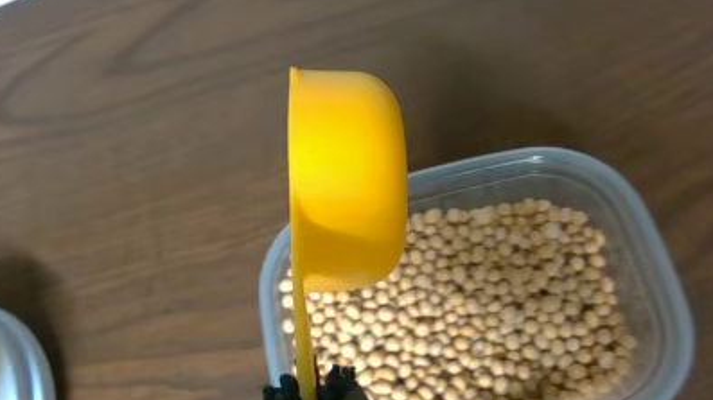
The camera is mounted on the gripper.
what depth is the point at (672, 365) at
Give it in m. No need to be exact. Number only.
0.21

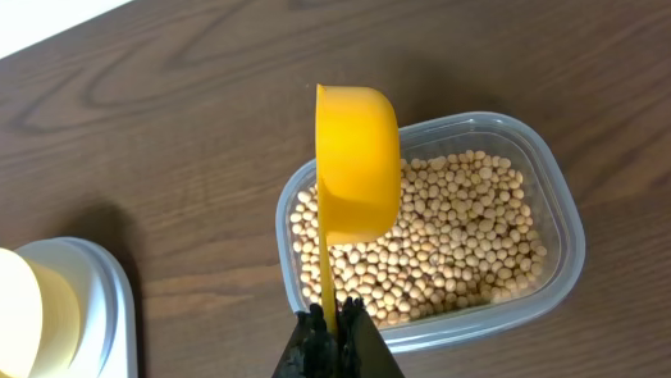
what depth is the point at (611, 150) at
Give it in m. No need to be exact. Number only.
0.29

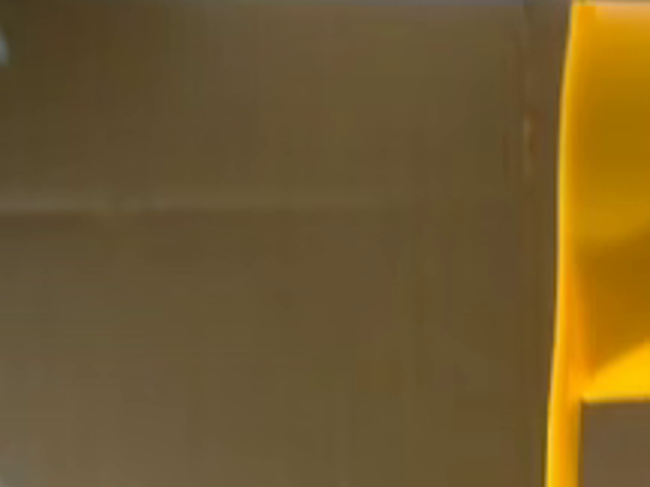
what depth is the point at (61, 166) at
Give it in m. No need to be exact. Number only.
1.05

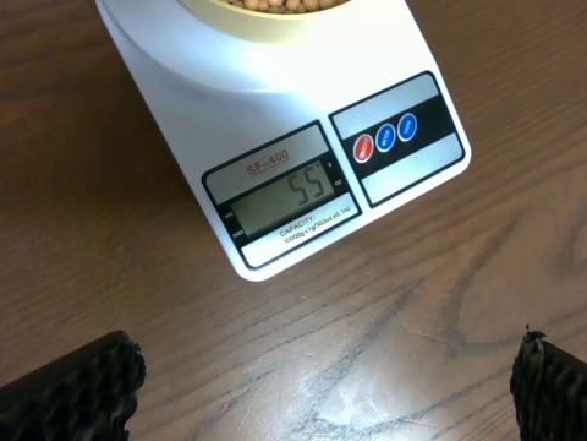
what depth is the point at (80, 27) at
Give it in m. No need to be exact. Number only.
0.22

